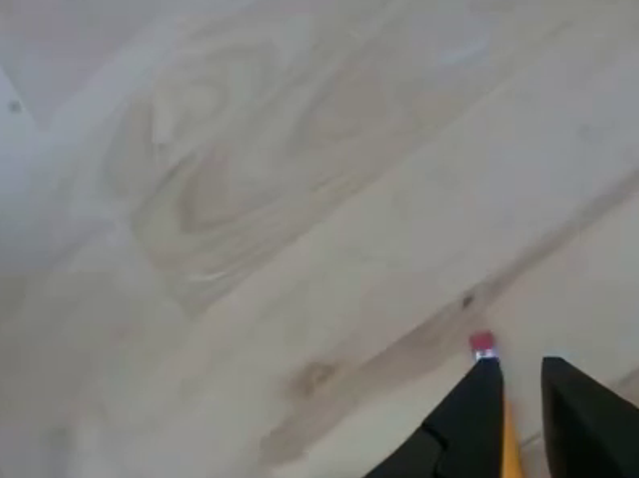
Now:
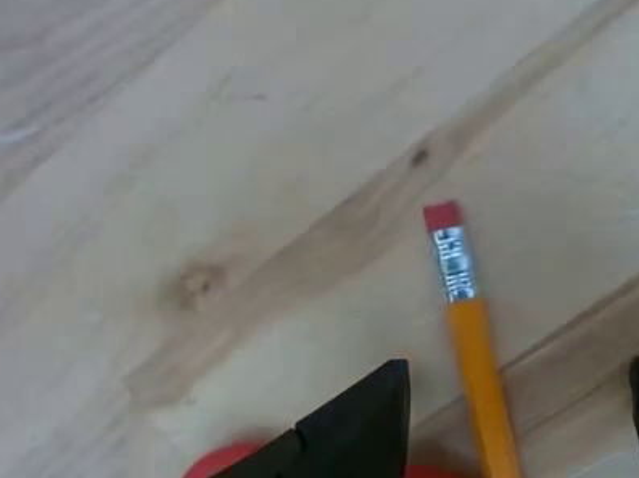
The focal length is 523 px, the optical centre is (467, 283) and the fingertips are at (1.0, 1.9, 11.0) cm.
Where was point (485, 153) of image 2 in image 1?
[511, 300]
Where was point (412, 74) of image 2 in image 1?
[464, 249]
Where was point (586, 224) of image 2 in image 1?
[578, 349]
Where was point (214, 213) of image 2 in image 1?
[331, 331]
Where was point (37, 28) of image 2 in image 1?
[232, 214]
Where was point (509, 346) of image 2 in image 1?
[525, 430]
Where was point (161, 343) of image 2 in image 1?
[286, 418]
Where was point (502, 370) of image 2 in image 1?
[520, 447]
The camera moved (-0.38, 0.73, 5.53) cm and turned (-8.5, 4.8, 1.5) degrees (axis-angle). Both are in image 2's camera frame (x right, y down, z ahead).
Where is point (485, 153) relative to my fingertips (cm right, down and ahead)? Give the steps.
Match in image 1: (511, 300)
Lens distortion: small
Without the rotation = (511, 300) rotated by (8.5, -4.8, -1.5) degrees = (467, 222)
Disparity in y = 222 - 153 = 69 px
Pixels from centre = 222 - 283 = -61 px
Depth = (focal length * move down - pixels from centre * move ahead) / disparity = (523 * 0.73 - (-61) * 5.53) / 69 = (381.79 - (-337.33)) / 69 = 719.12 / 69 = 10.4 cm
Right of the camera = (x - centre x) * depth / focal length = (485 - 467) * 10.4 / 523 = 0.4 cm
Down from the camera = (y - centre y) * depth / focal length = (153 - 283) * 10.4 / 523 = -2.6 cm
Offset = (right, down, depth) - fingertips = (0.4, -2.6, 10.4) - (1.0, 1.9, 11.0) = (-0.6, -4.5, -0.6) cm
Between the fingers? no
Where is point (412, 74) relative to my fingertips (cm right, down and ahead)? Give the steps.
Match in image 1: (464, 249)
Lens distortion: small
Without the rotation = (464, 249) rotated by (8.5, -4.8, -1.5) degrees = (418, 170)
Disparity in y = 170 - 74 = 96 px
Pixels from centre = 170 - 283 = -113 px
Depth = (focal length * move down - pixels from centre * move ahead) / disparity = (523 * 0.73 - (-113) * 5.53) / 96 = (381.79 - (-624.89)) / 96 = 1006.68 / 96 = 10.5 cm
Right of the camera = (x - centre x) * depth / focal length = (412 - 467) * 10.5 / 523 = -1.1 cm
Down from the camera = (y - centre y) * depth / focal length = (74 - 283) * 10.5 / 523 = -4.2 cm
Offset = (right, down, depth) - fingertips = (-1.1, -4.2, 10.5) - (1.0, 1.9, 11.0) = (-2.1, -6.1, -0.5) cm
Between the fingers? no
